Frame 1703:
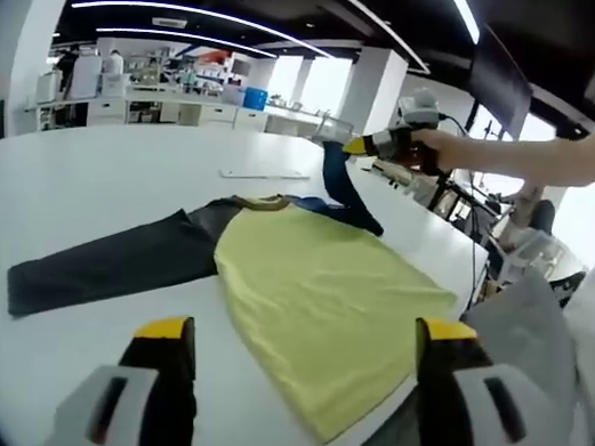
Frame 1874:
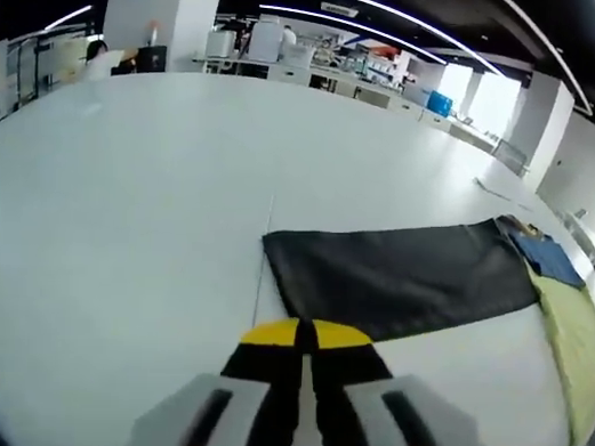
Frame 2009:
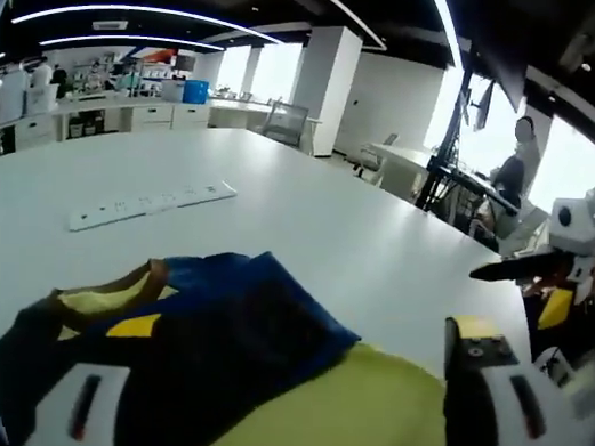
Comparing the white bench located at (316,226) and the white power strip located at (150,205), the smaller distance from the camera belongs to the white power strip.
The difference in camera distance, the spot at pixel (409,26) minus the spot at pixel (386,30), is -44.4 cm.
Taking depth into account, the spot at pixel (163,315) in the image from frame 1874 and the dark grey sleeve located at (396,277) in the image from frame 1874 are 16.4 cm apart.
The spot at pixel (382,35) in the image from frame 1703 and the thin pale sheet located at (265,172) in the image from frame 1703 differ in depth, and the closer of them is the thin pale sheet located at (265,172) in the image from frame 1703.
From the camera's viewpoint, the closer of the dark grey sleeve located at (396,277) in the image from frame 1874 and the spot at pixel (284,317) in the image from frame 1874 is the spot at pixel (284,317) in the image from frame 1874.
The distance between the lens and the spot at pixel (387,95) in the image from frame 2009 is 413.6 cm.
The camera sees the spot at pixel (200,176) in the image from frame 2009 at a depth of 46.2 cm.
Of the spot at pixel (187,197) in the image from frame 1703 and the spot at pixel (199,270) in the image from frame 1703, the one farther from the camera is the spot at pixel (187,197) in the image from frame 1703.
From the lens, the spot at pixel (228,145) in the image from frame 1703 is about 84.9 cm away.
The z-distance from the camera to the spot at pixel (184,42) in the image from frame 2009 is 457.2 cm.
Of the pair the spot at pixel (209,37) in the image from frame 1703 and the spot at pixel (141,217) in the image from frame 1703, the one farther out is the spot at pixel (209,37) in the image from frame 1703.
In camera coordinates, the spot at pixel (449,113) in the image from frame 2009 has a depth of 355.2 cm.
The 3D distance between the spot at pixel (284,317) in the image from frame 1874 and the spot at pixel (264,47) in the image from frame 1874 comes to 232.0 cm.
